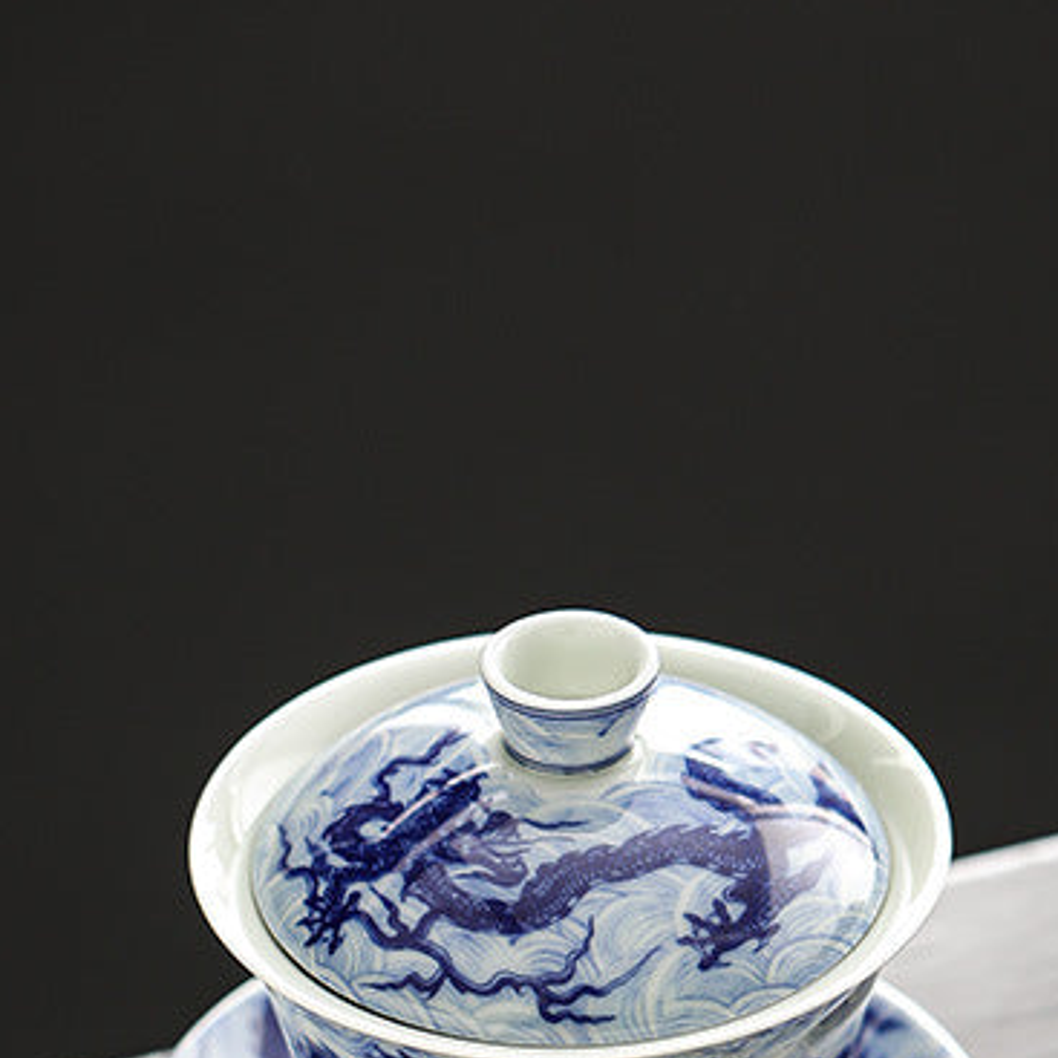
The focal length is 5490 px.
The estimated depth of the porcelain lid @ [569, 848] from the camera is 28 in.
